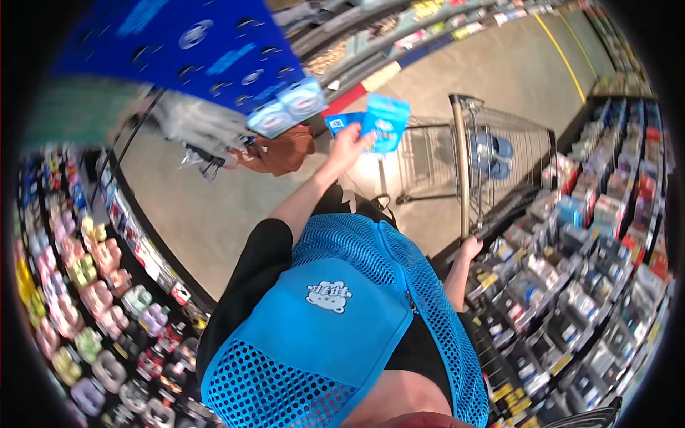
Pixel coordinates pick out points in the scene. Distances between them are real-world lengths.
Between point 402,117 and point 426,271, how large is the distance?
299mm

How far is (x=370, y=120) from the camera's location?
412 millimetres

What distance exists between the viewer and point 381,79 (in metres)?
1.038

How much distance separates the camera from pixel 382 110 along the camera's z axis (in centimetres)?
39.6

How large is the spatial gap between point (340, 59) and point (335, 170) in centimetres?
39.6

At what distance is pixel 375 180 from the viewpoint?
1449 millimetres

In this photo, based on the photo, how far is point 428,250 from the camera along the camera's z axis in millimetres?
1596

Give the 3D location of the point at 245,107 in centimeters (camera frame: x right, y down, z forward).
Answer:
(-19.1, -21.5, 33.9)

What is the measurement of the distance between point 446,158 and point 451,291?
1.168 metres

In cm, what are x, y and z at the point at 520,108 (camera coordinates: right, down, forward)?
(155.2, -101.5, 129.5)

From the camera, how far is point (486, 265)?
1.220 meters

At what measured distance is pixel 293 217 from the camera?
397 mm

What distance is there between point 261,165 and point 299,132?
0.206m

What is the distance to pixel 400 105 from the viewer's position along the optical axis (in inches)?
15.20

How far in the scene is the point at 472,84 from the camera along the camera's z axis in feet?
3.903

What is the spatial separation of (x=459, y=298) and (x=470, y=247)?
163mm

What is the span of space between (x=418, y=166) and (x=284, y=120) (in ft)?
3.780

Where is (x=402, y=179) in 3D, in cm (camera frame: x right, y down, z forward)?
(38.0, -28.5, 143.8)
